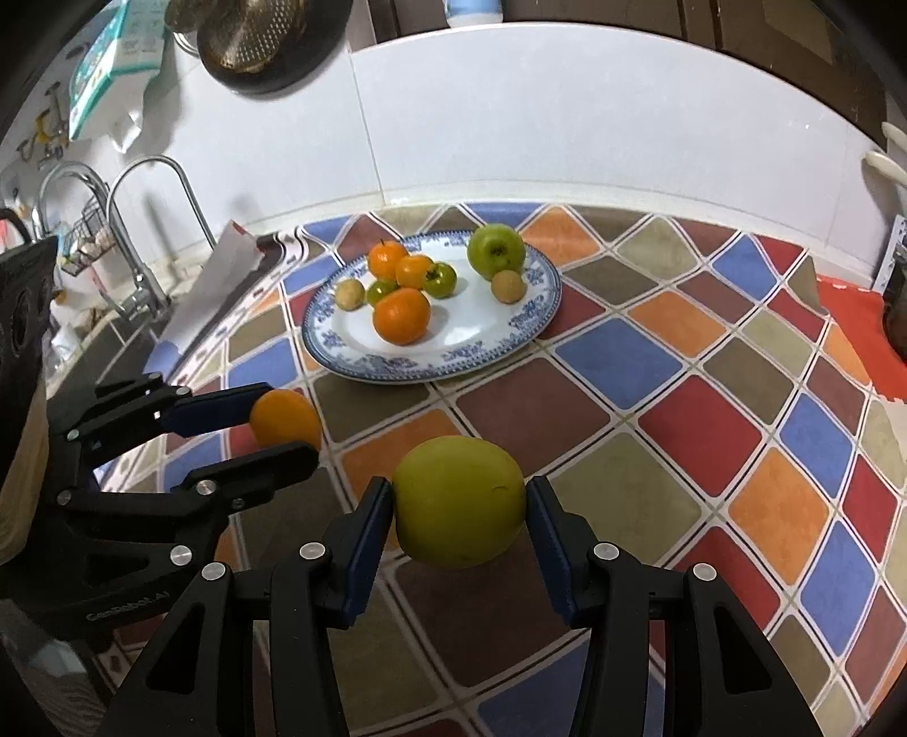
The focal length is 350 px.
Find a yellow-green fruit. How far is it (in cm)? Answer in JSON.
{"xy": [458, 501], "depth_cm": 10.4}
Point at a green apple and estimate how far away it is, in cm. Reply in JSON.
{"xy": [495, 250], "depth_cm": 26.5}
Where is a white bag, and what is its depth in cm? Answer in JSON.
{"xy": [221, 272], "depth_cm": 36.4}
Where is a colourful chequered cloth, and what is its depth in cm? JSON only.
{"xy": [651, 397], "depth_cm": 19.2}
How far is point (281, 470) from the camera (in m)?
0.115
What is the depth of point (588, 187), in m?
0.308
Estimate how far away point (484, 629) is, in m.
0.124
